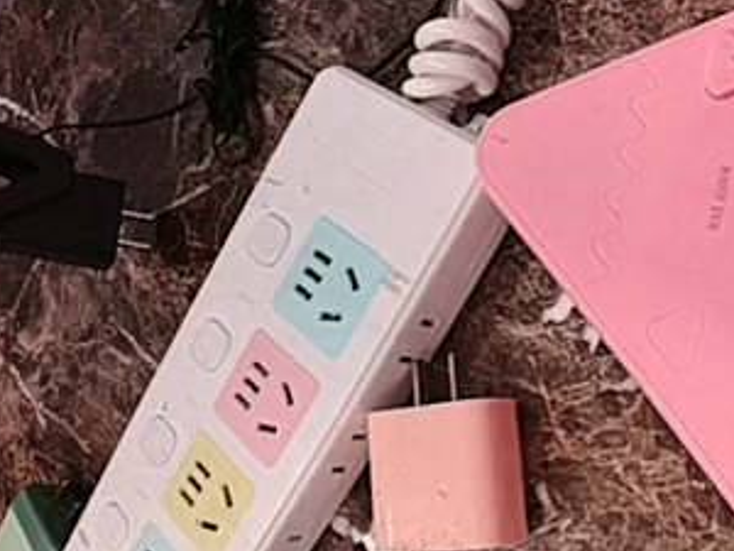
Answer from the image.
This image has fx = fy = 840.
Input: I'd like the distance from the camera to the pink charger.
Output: about 22.6 centimeters
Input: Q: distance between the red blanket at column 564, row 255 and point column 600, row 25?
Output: I can't find the red blanket in this picture.
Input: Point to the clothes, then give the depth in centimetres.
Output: I can't spot any clothes.
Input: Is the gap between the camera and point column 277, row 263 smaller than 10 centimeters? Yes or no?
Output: no
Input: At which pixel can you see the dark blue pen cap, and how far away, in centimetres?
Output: This image doesn't seem to have a dark blue pen cap in it.
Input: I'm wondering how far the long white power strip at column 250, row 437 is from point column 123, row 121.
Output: about 18.8 centimeters
